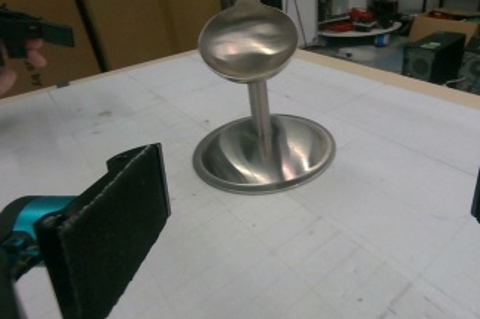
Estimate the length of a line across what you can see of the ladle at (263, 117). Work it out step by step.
Physical size ≈ 15.6 cm
Opposite edges: (263, 5), (263, 191)
Size in pixels = 191 − 5 = 186 px
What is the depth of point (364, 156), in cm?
31.4
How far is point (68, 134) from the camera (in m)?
0.396
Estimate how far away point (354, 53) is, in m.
2.688
